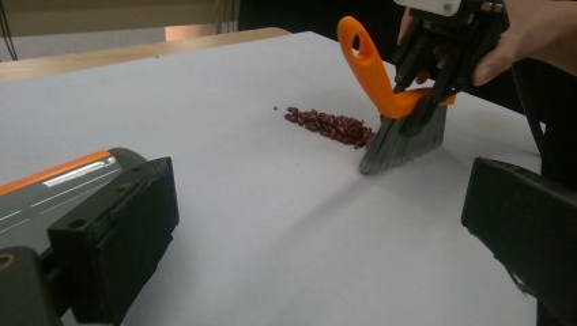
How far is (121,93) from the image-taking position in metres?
0.335

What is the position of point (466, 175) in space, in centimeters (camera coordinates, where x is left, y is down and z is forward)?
(-20.0, 1.4, 33.0)

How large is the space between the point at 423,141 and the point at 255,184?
206 mm

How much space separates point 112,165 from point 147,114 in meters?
0.094

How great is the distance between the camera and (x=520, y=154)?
399 millimetres

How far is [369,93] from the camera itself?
0.247 m

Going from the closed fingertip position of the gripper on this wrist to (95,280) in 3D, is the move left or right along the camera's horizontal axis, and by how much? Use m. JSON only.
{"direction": "left", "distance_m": 0.048}

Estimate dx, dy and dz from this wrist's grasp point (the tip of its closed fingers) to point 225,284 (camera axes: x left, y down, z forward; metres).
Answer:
(0.049, 0.073, 0.070)

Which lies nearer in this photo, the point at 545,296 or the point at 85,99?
the point at 545,296

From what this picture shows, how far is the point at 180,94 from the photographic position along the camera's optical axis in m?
0.356

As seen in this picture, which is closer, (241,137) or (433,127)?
(241,137)

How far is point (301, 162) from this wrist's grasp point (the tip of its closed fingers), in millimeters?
182

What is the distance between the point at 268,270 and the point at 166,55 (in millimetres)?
419

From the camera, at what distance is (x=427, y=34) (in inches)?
10.73

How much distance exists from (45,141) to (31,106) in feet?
0.221

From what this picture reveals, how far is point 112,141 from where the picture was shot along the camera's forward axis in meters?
0.266

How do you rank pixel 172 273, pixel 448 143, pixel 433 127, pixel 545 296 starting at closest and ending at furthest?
1. pixel 545 296
2. pixel 172 273
3. pixel 433 127
4. pixel 448 143

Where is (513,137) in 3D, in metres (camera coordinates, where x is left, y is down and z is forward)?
(-0.337, -0.038, 0.438)

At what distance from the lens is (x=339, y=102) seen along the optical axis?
16.50 inches

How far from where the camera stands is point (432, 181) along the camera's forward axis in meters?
0.310

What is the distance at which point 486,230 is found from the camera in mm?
82

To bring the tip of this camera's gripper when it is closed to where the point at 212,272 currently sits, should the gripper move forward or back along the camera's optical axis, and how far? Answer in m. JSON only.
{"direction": "forward", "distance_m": 0.075}

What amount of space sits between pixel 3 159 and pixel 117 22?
145.3cm

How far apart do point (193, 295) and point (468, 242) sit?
0.728 feet

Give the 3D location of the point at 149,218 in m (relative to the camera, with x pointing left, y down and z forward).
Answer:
(0.035, 0.014, 0.075)

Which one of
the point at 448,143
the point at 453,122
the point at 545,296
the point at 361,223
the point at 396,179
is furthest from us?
the point at 453,122

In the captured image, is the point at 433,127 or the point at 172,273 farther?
the point at 433,127
